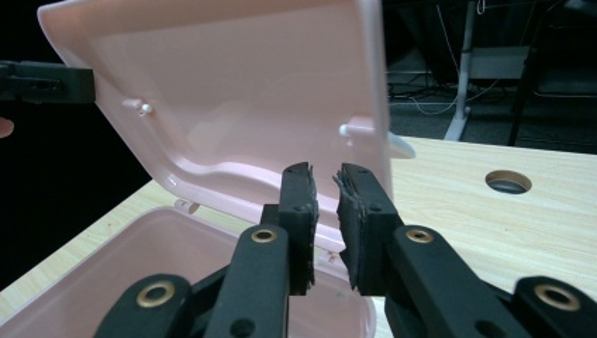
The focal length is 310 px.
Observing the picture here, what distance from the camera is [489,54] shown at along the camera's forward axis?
54.59 inches

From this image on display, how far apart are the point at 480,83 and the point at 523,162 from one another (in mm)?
1498

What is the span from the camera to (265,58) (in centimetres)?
14.5

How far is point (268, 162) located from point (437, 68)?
6.644 ft

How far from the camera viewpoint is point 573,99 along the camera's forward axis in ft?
3.131

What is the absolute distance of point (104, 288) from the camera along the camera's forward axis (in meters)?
0.249

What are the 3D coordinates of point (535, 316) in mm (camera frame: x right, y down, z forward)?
(42, 26, 53)

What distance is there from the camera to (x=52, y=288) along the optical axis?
22.0 centimetres

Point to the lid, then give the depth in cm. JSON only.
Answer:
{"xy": [247, 90], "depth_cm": 17.4}

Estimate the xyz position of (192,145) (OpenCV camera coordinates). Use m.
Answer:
(-0.082, -0.018, 0.237)

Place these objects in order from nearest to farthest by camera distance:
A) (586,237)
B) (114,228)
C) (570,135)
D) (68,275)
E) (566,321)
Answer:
(566,321) → (68,275) → (586,237) → (114,228) → (570,135)

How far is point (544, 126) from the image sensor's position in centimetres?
146.7

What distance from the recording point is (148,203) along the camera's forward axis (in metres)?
0.509

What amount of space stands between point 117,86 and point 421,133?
5.370 ft

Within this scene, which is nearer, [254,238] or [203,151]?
[254,238]

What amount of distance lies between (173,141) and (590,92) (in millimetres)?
1208

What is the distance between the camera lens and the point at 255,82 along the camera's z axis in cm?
16.6

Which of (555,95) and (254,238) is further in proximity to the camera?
(555,95)
